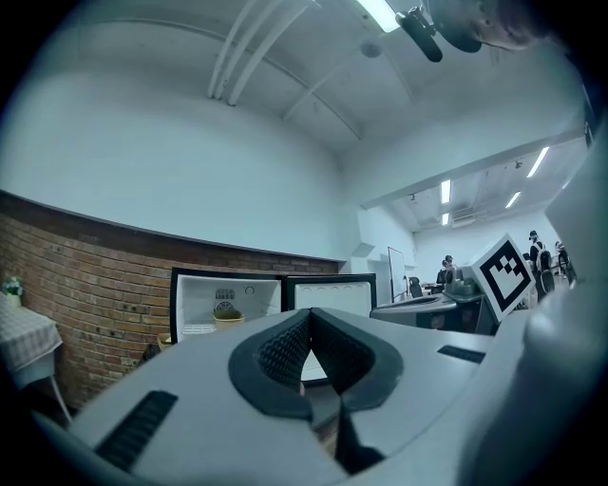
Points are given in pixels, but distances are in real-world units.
The spot at pixel <319, 182> and the spot at pixel <340, 136> are 3.0 feet apart.
The distance between the lens and the spot at pixel <211, 202> is 2.7 feet.
The camera is separated from the spot at pixel <298, 251> by 4.1 feet.
